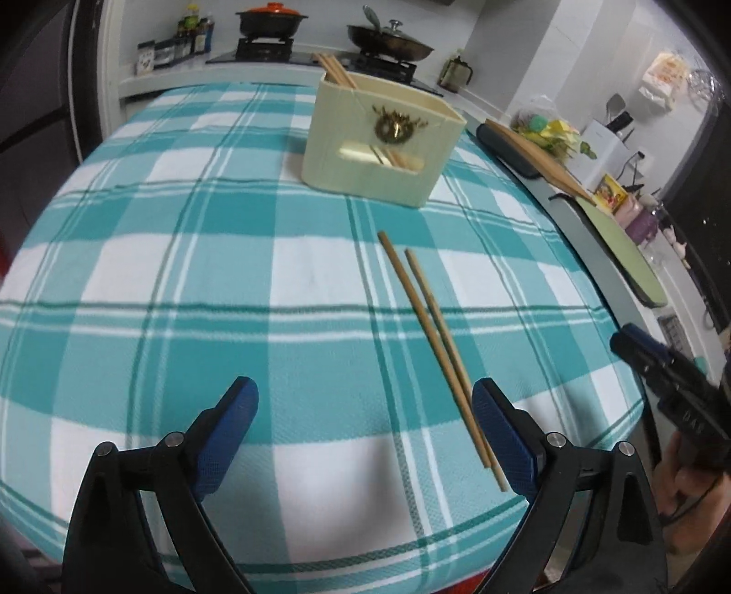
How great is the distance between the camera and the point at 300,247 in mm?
239

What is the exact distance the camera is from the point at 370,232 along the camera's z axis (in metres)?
0.277

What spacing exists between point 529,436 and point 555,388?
0.706 feet

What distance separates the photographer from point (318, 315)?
20.5cm

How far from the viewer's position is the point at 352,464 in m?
0.149

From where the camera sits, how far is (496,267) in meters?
0.307

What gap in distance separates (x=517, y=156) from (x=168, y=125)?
0.714 m

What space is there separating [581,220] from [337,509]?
554 millimetres

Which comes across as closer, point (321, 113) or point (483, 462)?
point (483, 462)

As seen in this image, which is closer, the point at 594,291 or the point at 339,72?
the point at 339,72

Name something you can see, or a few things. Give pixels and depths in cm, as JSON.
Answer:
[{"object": "cream utensil holder", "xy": [384, 145], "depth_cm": 25.4}, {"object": "teal checked cloth", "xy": [182, 274], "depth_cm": 19.0}]

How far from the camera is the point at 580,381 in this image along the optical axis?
0.788 feet

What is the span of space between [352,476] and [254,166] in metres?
0.335

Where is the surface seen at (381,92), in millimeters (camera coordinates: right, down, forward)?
(25, -280, 300)

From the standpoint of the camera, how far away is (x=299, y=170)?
0.314m

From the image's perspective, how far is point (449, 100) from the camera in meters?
0.728

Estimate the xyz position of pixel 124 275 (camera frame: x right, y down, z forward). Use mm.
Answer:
(-199, -23, 172)
